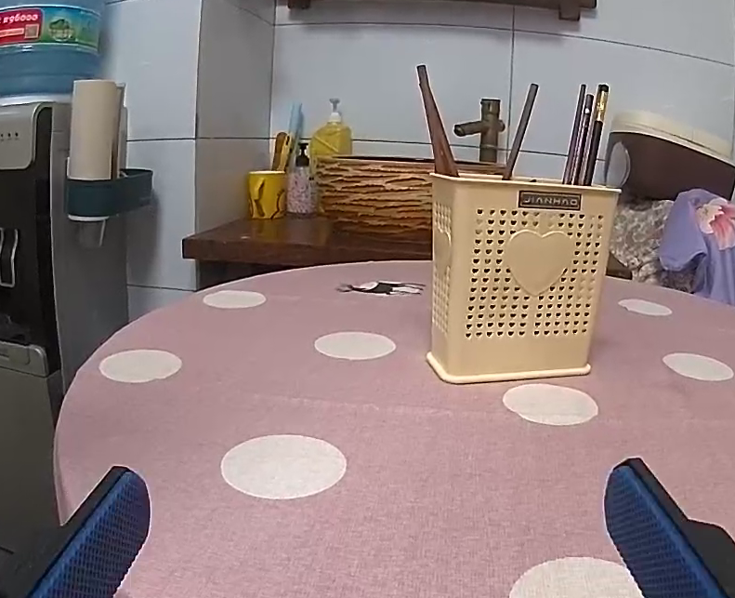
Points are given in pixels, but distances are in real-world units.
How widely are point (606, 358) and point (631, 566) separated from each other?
1.380ft

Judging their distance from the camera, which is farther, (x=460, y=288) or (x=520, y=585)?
(x=460, y=288)

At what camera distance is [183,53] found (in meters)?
0.97

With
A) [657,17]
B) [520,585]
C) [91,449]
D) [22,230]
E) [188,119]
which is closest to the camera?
[520,585]

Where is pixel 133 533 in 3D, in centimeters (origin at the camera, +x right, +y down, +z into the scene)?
(-4.6, 4.6, 9.9)

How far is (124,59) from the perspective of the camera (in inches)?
39.05

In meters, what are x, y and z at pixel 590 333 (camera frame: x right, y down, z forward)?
(0.182, 0.028, 0.440)

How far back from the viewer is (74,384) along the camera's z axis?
392 millimetres

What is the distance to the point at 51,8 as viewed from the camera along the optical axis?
30.83 inches

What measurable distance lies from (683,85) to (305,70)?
0.94 m

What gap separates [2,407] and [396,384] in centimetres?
86.6

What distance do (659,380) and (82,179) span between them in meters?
0.85

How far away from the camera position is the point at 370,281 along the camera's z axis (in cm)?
72.7

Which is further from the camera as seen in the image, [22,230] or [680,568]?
[22,230]

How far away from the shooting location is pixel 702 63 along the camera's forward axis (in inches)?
45.35

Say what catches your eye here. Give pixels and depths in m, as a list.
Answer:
- perforated cream plastic utensil holder (518,286): 0.415 m
- round desk (468,564): 0.233 m

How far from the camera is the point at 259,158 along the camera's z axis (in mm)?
1336

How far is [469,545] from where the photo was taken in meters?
0.24
